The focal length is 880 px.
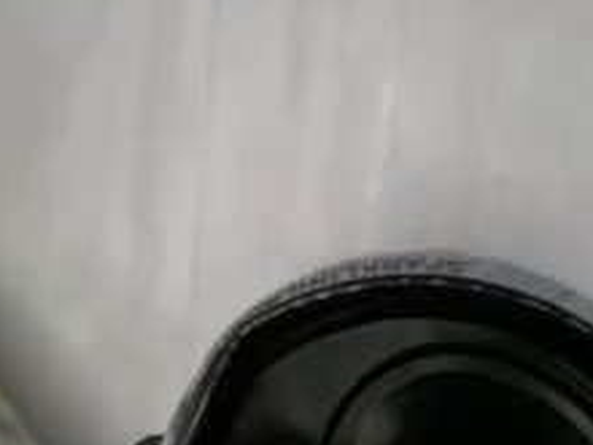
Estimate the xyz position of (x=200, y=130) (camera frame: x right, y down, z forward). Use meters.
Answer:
(-0.028, -0.026, 0.257)

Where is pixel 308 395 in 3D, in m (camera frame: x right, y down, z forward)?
(0.001, 0.016, 0.079)

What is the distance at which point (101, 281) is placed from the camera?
262 millimetres

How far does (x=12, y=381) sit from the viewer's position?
26.7 cm

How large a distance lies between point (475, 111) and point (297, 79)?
0.166 ft

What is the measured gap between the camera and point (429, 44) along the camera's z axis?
24.7 cm

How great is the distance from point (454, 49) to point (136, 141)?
94mm

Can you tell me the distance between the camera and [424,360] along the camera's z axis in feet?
0.254

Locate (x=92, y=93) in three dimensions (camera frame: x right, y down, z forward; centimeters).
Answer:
(-6.0, -3.7, 26.2)

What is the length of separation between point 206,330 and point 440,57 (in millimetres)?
102

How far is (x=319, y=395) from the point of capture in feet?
0.258

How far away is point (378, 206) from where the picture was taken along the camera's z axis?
0.818 ft

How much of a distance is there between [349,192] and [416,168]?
0.020 meters

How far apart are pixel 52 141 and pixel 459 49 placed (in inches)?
4.77

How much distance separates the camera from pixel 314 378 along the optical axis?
0.079 metres

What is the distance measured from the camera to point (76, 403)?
0.264m

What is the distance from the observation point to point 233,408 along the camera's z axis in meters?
0.080

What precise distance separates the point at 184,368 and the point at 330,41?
103 millimetres
